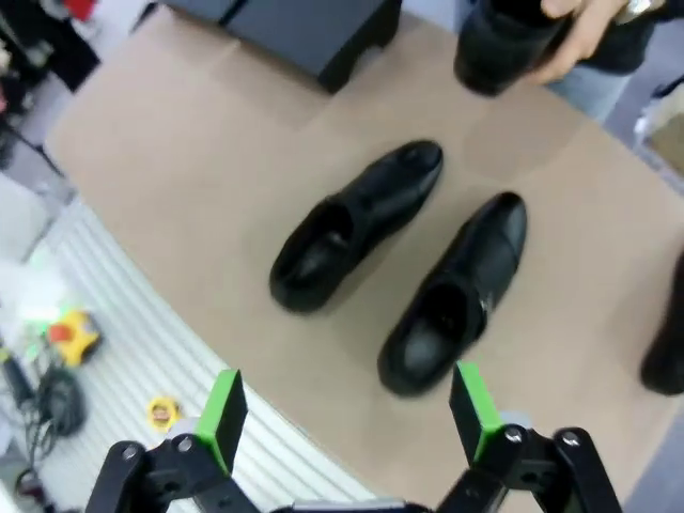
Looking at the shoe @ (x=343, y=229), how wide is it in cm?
7.3
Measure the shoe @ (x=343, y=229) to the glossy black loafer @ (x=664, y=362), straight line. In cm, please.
43.1
